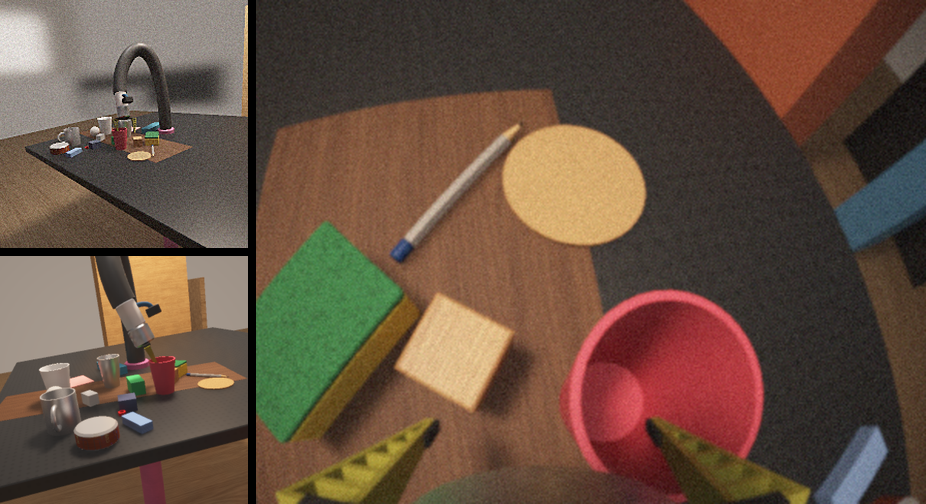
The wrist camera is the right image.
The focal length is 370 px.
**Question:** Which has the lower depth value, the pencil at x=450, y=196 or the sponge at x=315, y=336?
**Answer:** The sponge.

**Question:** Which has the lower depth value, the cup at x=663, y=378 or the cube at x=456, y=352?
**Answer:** The cube.

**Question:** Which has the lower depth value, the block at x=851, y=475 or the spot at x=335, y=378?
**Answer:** The spot at x=335, y=378.

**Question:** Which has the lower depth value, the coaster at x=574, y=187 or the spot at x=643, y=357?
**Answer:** The spot at x=643, y=357.

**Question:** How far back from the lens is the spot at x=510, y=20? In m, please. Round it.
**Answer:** Approximately 0.30 meters.

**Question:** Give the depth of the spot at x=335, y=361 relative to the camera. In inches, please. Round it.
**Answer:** Approximately 5 inches.

